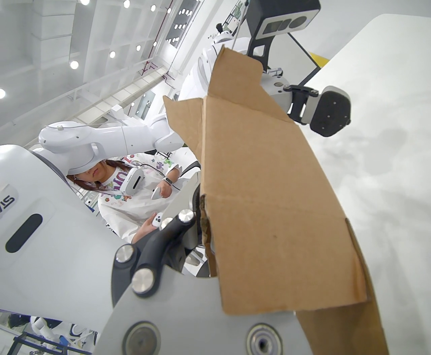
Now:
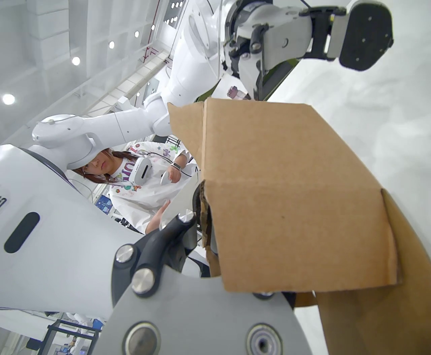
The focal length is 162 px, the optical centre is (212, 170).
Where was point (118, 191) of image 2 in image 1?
[107, 199]
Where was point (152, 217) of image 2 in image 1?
[139, 229]
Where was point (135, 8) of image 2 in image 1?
[140, 24]
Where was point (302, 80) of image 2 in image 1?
hidden
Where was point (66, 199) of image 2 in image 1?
[68, 204]
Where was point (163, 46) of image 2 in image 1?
[162, 62]
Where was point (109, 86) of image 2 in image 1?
[105, 93]
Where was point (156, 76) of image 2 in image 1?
[153, 89]
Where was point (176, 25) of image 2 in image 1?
[177, 44]
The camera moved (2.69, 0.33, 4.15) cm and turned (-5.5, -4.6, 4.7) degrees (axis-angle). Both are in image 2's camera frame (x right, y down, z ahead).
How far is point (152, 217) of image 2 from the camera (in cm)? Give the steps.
Match in image 1: (139, 229)
Lens distortion: small
Corrected for the turn = (139, 229) rotated by (5.5, 4.6, -4.7) degrees = (160, 215)
Shift in x = 160 - 152 = 8 px, too small to triangulate
Estimated depth ≈ 83.8 cm
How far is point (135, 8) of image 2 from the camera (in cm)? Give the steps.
Match in image 1: (140, 24)
Lens distortion: too large to triangulate
Estimated depth ≈ 448.5 cm
